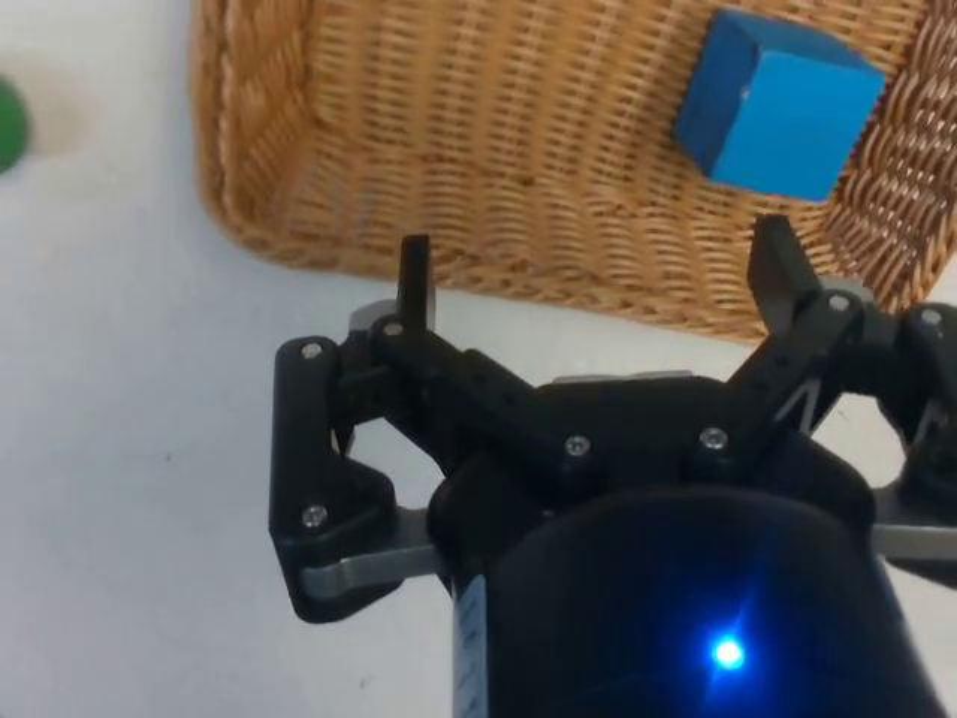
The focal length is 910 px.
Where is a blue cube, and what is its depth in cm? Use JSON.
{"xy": [782, 97], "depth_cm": 31.8}
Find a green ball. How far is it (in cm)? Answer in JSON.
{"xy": [15, 123], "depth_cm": 33.6}
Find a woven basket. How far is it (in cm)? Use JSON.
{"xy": [500, 127], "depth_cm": 36.8}
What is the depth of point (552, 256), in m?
0.368
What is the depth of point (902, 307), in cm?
38.2
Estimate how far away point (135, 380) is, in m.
0.439
